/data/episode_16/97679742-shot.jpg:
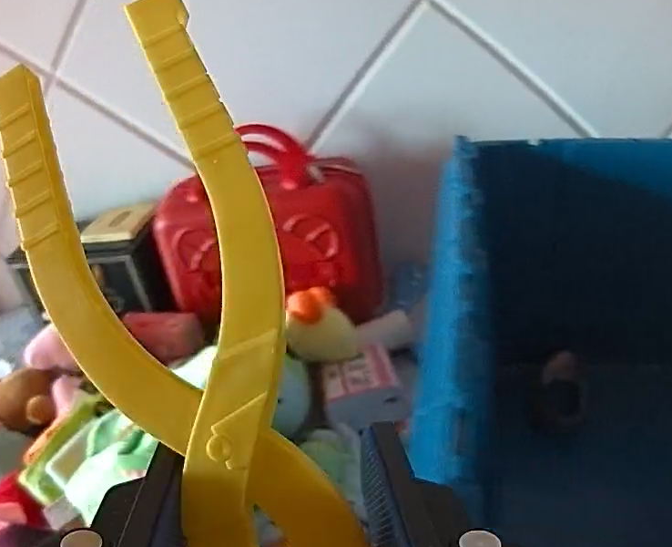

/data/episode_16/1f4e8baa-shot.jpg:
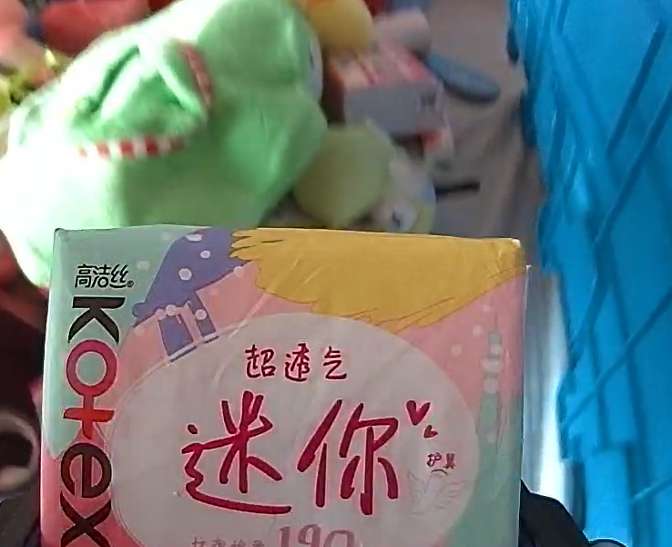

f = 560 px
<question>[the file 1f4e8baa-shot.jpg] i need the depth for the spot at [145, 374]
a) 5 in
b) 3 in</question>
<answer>b)</answer>
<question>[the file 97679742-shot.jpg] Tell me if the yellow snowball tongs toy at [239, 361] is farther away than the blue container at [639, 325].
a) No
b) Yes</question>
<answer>a)</answer>
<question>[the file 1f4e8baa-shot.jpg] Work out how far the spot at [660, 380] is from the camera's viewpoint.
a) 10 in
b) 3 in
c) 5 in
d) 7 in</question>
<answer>d)</answer>
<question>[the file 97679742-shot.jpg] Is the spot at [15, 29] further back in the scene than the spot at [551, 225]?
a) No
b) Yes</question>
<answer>b)</answer>
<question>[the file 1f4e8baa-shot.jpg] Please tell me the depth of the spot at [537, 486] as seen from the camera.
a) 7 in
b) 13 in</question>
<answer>b)</answer>
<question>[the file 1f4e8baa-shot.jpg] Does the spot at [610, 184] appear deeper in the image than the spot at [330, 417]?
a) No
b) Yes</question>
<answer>b)</answer>
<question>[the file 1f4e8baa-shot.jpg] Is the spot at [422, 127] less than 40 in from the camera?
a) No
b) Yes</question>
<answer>b)</answer>
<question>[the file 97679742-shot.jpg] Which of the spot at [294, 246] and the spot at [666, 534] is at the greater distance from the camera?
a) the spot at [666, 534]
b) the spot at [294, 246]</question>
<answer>b)</answer>
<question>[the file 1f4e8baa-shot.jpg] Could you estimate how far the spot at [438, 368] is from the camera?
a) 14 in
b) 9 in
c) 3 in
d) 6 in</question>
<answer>c)</answer>
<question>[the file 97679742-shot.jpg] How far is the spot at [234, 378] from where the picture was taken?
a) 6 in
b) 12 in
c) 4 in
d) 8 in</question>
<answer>c)</answer>
